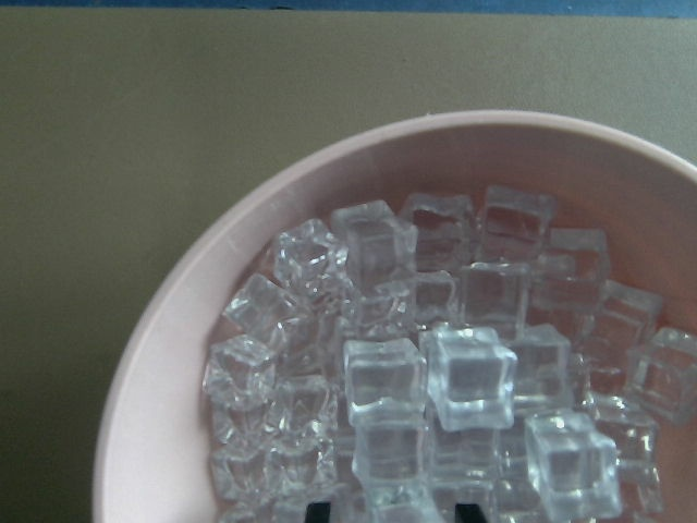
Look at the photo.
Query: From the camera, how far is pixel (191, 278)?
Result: approximately 5.0 in
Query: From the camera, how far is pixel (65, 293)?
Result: approximately 8.7 in
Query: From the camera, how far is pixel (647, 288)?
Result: approximately 6.9 in
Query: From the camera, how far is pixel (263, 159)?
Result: approximately 8.6 in
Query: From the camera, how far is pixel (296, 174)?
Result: approximately 4.8 in
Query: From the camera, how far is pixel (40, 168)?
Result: approximately 8.5 in
